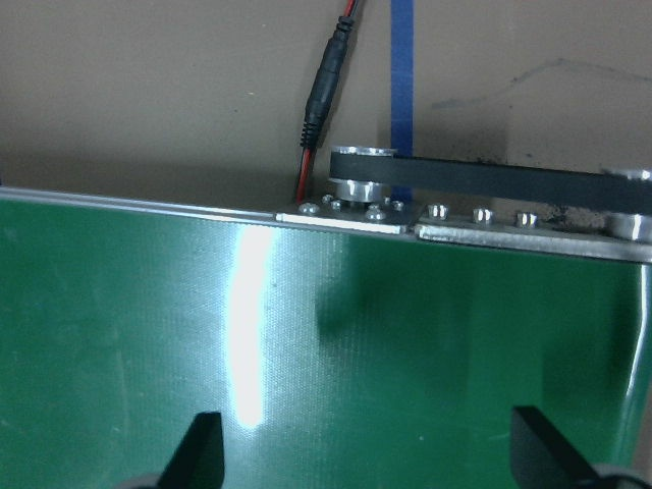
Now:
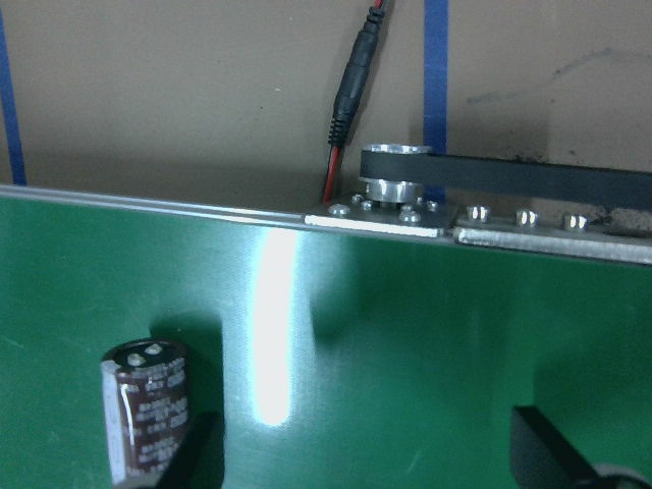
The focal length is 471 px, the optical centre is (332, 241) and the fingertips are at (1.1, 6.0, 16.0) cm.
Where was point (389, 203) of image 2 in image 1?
[357, 202]
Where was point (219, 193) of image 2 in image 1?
[194, 193]
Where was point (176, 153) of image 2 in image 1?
[152, 154]
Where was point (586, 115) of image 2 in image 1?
[542, 120]
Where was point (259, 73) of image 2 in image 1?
[233, 77]
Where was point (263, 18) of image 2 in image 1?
[237, 25]
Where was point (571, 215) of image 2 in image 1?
[522, 213]
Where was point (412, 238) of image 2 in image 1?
[376, 235]
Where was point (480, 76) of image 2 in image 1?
[443, 83]
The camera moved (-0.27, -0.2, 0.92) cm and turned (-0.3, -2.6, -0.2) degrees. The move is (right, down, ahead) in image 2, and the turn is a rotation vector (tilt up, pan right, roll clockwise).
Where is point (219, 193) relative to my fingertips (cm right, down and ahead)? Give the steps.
Same point in image 1: (194, 193)
Lens distortion: small
Without the rotation = (194, 193) rotated by (0.3, 2.6, 0.2) degrees = (217, 191)
Parallax in x = 217 − 219 = -2 px, too small to triangulate
Estimated depth ≈ 24.3 cm
Right of the camera = (x − centre x) × depth ÷ focal length = (219 − 332) × 24.3 ÷ 471 = -5.8 cm
Down from the camera = (y − centre y) × depth ÷ focal length = (193 − 241) × 24.3 ÷ 471 = -2.5 cm
Offset = (right, down, depth) − fingertips = (-5.8, -2.5, 24.3) − (1.1, 6.0, 16.0) = (-6.9, -8.5, 8.3) cm
Between the fingers? no
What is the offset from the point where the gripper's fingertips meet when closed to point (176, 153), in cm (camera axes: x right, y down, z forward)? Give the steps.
Same point in image 1: (152, 154)
Lens distortion: small
Without the rotation = (152, 154) rotated by (0.3, 2.6, 0.2) degrees = (176, 152)
Parallax in y = 152 − 153 = -1 px, too small to triangulate
Estimated depth ≈ 24.6 cm
Right of the camera = (x − centre x) × depth ÷ focal length = (176 − 332) × 24.6 ÷ 471 = -8.1 cm
Down from the camera = (y − centre y) × depth ÷ focal length = (153 − 241) × 24.6 ÷ 471 = -4.6 cm
Offset = (right, down, depth) − fingertips = (-8.1, -4.6, 24.6) − (1.1, 6.0, 16.0) = (-9.2, -10.6, 8.6) cm
Between the fingers? no
